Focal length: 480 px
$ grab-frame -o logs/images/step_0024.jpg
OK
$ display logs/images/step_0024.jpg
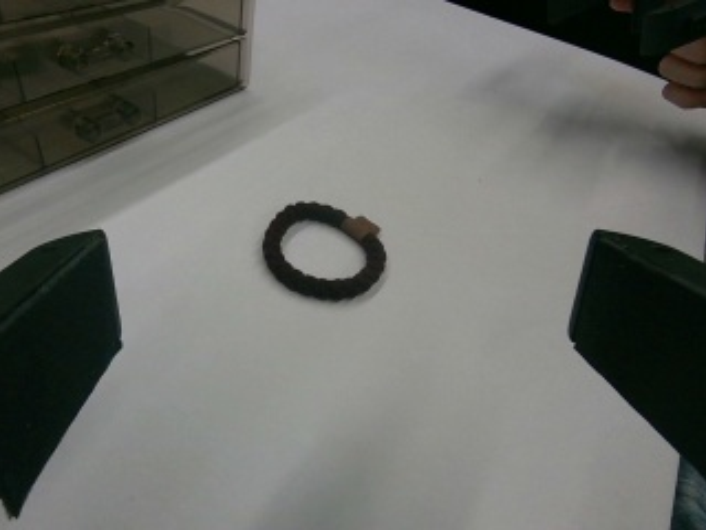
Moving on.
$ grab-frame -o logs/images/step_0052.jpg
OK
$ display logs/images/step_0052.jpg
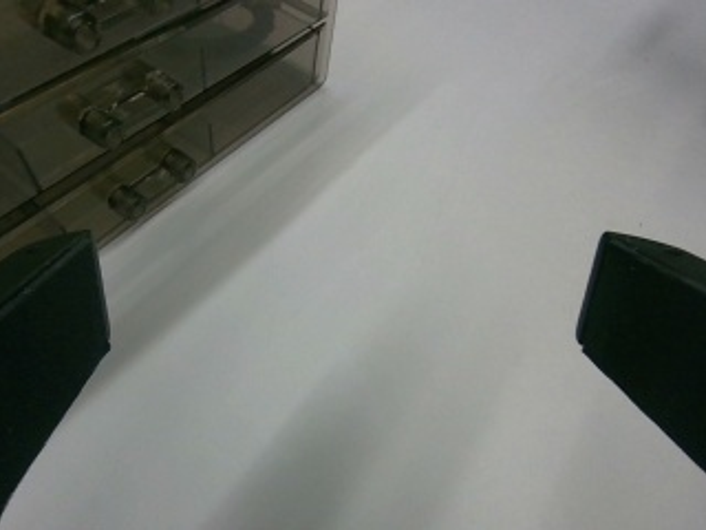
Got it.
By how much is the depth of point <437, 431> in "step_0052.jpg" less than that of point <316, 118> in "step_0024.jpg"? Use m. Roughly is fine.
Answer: 0.16 m.
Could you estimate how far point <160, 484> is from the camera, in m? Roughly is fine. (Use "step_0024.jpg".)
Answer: 0.14 m.
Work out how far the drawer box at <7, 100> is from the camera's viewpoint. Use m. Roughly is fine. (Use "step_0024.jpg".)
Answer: 0.19 m.
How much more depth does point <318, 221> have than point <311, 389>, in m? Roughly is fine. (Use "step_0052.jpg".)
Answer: 0.04 m.
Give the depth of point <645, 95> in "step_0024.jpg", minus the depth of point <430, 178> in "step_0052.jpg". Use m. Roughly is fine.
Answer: 0.28 m.
